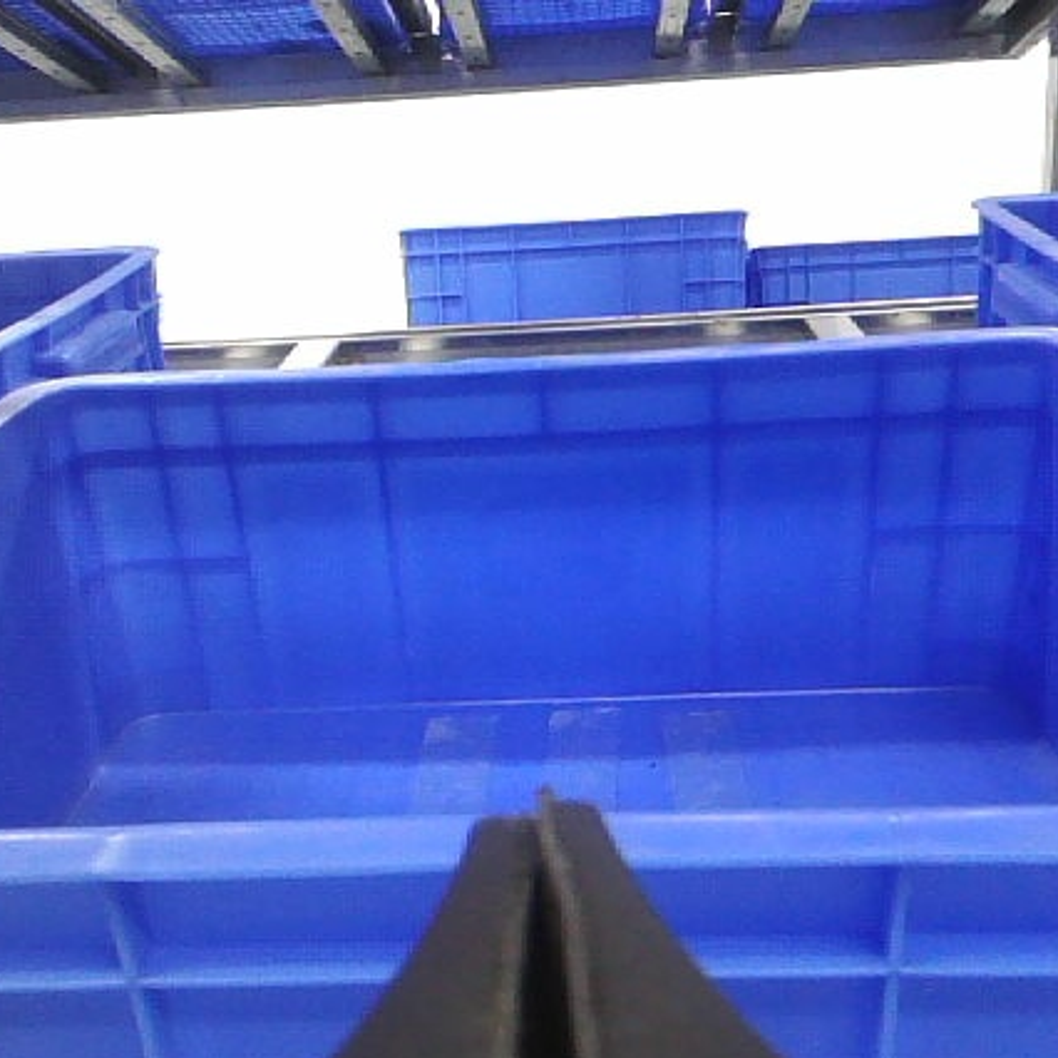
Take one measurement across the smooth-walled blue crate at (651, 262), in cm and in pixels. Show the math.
True size ~ 39.4 cm
Edge pixels: (407, 279), (746, 259)
Size in pixels = sqrt((746 - 407)**2 + (279 - 259)**2) = 340 px
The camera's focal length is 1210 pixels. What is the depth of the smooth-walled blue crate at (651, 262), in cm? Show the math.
Depth = focal length * true size / size in pixels = 1210 * 39.4 / 340 = 140.2 cm
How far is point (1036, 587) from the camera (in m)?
0.490
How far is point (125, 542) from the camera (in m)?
0.519
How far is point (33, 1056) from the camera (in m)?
0.235
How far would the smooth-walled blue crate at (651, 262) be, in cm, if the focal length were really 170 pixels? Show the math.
Depth = focal length * true size / size in pixels = 170 * 39.4 / 340 = 19.7 cm
